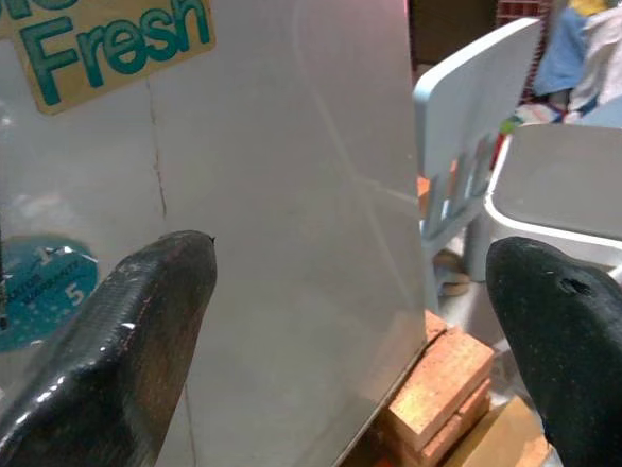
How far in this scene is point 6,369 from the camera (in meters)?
0.256

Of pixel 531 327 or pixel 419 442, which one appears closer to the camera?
pixel 531 327

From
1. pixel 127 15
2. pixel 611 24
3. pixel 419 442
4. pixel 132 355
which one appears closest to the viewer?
pixel 132 355

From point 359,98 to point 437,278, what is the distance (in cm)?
74.9

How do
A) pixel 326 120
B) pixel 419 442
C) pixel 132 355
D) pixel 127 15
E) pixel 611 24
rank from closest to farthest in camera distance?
pixel 132 355 < pixel 127 15 < pixel 326 120 < pixel 419 442 < pixel 611 24

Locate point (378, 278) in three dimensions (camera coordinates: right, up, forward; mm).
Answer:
(87, -58, 557)

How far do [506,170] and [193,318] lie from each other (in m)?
0.802

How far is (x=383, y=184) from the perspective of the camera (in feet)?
1.637

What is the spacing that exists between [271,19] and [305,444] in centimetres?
47.8

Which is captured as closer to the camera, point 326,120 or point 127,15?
point 127,15

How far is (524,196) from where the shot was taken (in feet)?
2.344

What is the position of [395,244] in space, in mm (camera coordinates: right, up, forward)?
(111, -15, 565)

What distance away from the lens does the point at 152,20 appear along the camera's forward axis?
0.255 meters

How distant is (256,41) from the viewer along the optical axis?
12.32 inches

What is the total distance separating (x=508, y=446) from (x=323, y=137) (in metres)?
0.688

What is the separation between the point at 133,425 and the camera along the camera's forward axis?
66 millimetres

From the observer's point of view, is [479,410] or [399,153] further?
[479,410]

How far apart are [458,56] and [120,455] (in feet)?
2.329

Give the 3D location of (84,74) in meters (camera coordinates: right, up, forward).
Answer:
(-0.124, 0.087, 0.238)

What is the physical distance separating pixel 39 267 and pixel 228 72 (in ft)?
0.568

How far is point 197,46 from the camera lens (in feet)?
0.920

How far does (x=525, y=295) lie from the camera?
0.083 meters

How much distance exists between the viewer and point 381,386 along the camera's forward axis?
66.6cm
